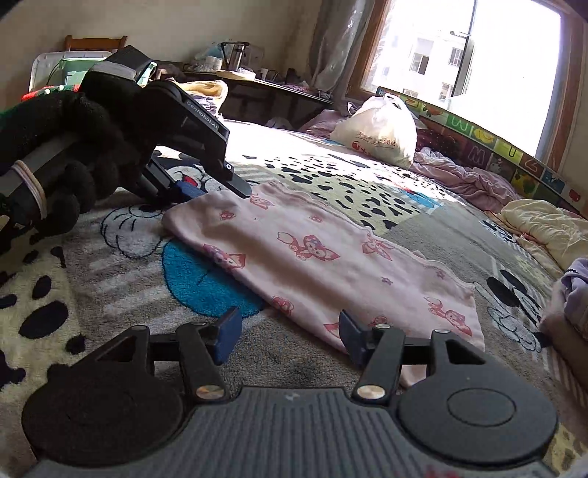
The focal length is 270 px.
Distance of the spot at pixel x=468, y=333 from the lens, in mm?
191

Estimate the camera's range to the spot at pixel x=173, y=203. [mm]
258

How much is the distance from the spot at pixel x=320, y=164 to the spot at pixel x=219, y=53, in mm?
1496

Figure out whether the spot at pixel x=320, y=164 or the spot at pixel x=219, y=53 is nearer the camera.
spot at pixel x=320, y=164

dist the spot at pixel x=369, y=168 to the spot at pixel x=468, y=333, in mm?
697

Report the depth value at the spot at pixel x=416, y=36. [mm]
1349

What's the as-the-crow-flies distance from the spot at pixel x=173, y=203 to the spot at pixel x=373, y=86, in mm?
1906

